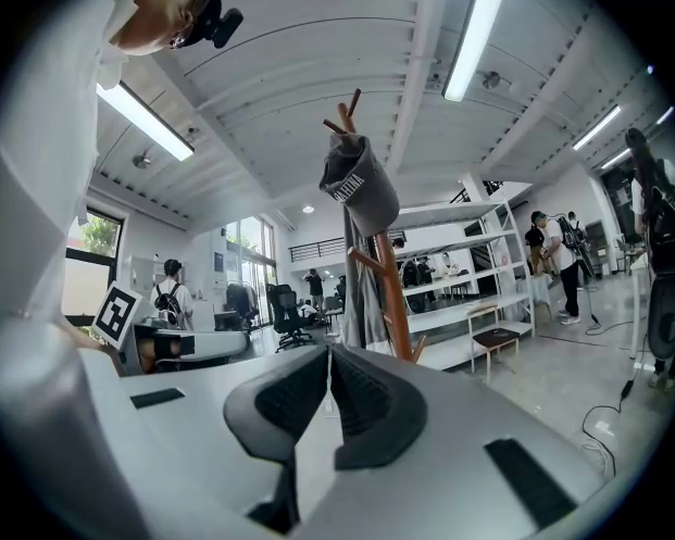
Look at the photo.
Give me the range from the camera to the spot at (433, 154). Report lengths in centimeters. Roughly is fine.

About 209 centimeters.

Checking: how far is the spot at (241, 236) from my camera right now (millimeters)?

The camera is 4293 millimeters from the spot at (241, 236).

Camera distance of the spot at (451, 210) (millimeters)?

Around 1758 millimeters.

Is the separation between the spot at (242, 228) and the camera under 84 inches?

Nope.

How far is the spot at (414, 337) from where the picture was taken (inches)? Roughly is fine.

Roughly 94 inches from the viewpoint.

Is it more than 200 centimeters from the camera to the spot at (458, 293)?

Yep.

